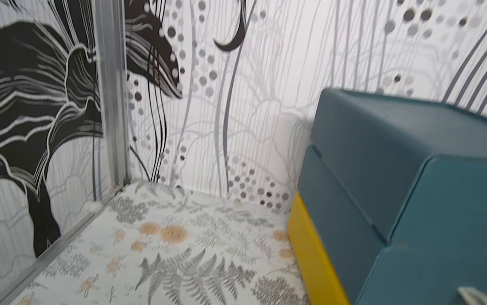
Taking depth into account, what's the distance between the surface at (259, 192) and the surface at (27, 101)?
approx. 38.8 centimeters

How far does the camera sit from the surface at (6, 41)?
approx. 27.8 centimeters

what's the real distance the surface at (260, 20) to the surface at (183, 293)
approx. 37.9 centimeters

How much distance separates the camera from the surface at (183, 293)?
approx. 29.7 centimeters

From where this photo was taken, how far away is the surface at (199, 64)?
approx. 45.8 centimeters

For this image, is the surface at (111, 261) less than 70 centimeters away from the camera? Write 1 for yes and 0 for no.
1

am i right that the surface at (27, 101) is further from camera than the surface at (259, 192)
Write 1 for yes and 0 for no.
0

